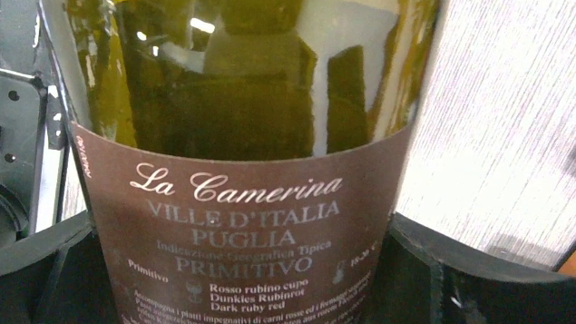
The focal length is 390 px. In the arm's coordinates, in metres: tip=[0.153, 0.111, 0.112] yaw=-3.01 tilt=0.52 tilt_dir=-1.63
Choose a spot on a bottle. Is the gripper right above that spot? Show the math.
Bottle: at (241, 33)
Going straight down, the gripper lands at: (225, 117)
Error right in the image ≈ -0.006 m, after correcting for the viewing angle (in raw pixels, the point is right of the landing spot)
Error up in the image ≈ 0.065 m
Image right, in the arm's axes = (cos(yaw), sin(yaw)) = (cos(-3.01), sin(-3.01)) = (-0.991, -0.131)
Image up, in the arm's axes = (-sin(yaw), cos(yaw)) = (0.131, -0.991)
Move = error right × image right + error up × image up = -0.006 × (-0.991, -0.131) + 0.065 × (0.131, -0.991) = (0.014, -0.064) m
New position = tip + move = (0.153, 0.111) + (0.014, -0.064) = (0.167, 0.047) m
Length of the move = √(0.014² + (-0.064)²) = 0.066 m
Lined up (within 0.02 m)? 0.066 ≥ 0.02, so no
